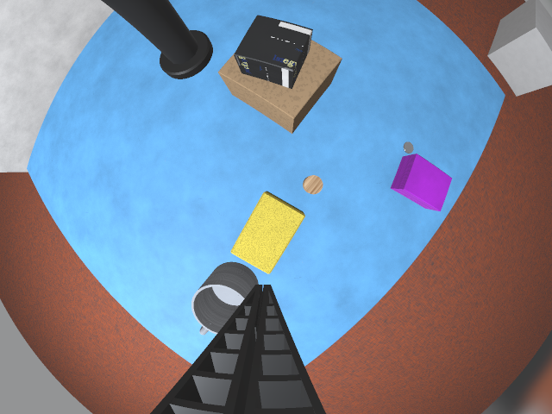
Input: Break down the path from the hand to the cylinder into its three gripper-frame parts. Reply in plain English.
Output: The cylinder is 0.054 meters to the right, 0.065 meters up and 0.167 meters forward.
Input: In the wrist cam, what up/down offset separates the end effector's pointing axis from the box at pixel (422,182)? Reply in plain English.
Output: About 0.073 meters up.
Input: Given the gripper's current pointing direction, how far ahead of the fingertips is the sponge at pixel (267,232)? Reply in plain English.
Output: I'd say 0.162 meters.
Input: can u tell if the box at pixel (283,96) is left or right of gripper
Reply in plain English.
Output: Pretty sure it's right.
